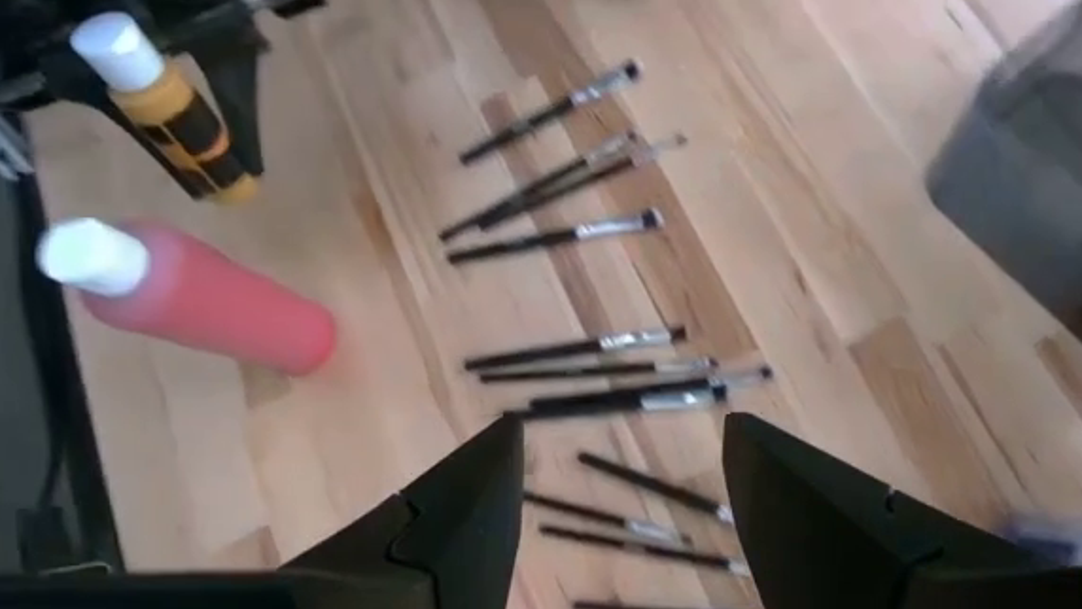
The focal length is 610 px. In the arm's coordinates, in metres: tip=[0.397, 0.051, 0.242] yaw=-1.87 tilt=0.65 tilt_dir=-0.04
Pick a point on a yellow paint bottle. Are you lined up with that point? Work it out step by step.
Yellow paint bottle: at (154, 93)
Spot straight below the gripper: (679, 479)
Offset right in the image ~ -0.235 m
Offset up in the image ~ 0.174 m
Image right, in the arm's axes = (cos(yaw), sin(yaw)) = (cos(-1.87), sin(-1.87)) = (-0.295, -0.956)
Image up, in the arm's axes = (-sin(yaw), cos(yaw)) = (0.956, -0.295)
Move = offset right * image right + offset up * image up = -0.235 * (-0.295, -0.956) + 0.174 * (0.956, -0.295) = (0.236, 0.173) m
New position = tip + move = (0.397, 0.051) + (0.236, 0.173) = (0.633, 0.224) m
Distance to move = sqrt(0.236**2 + 0.173**2) = 0.293 m
Lined up (within 0.02 m)? 0.293 >= 0.02, so no
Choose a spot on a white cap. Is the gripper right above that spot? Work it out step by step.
White cap: at (91, 256)
Spot straight below the gripper: (679, 479)
Offset right in the image ~ -0.220 m
Offset up in the image ~ 0.081 m
Image right, in the arm's axes = (cos(yaw), sin(yaw)) = (cos(-1.87), sin(-1.87)) = (-0.295, -0.956)
Image up, in the arm's axes = (-sin(yaw), cos(yaw)) = (0.956, -0.295)
Move = offset right * image right + offset up * image up = -0.220 * (-0.295, -0.956) + 0.081 * (0.956, -0.295) = (0.142, 0.186) m
New position = tip + move = (0.397, 0.051) + (0.142, 0.186) = (0.539, 0.237) m
Distance to move = sqrt(0.142**2 + 0.186**2) = 0.234 m
Lined up (within 0.02 m)? 0.234 >= 0.02, so no
